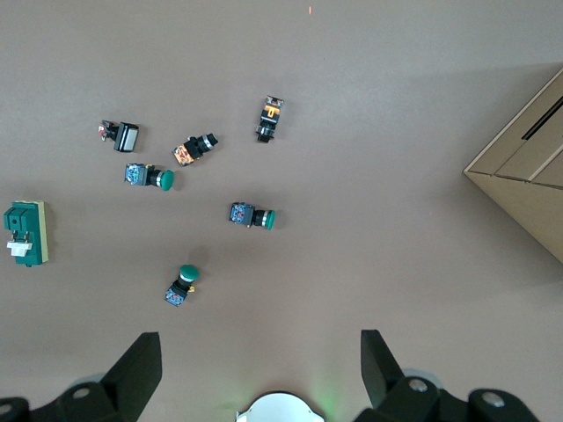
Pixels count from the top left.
Quick check: how far is the load switch at (24, 233) from the surface at (518, 316)? I need it in centimeters. Roughly is fine. Tell me briefly.

About 96 cm.

Give the depth of the load switch at (24, 233) relative to the camera. I need it in centimeters. Roughly is fine. Answer in a sentence.

Its depth is about 62 cm.

Which of these two is further from the camera: the surface at (143, 125), the surface at (157, 401)? Answer in a sentence.

The surface at (157, 401) is deeper.

Can you tell how far the surface at (518, 316) is from the camera? I need it in centimeters. Roughly is fine. Tell me briefly.

67 cm.

Give me the direct distance from the surface at (143, 125) to the surface at (225, 105). I need it in centimeters. Roughly is fine. Answer in a sentence.

The distance is about 15 cm.

Tell me how far into the scene the surface at (282, 394) sits, measured from the camera. I need it in centimeters. Roughly is fine. Answer in a sentence.

The camera is 71 cm from the surface at (282, 394).

The surface at (449, 155) is how far from the camera? I need it in centimeters. Roughly is fine. Answer in a sentence.

I'd say 60 cm.

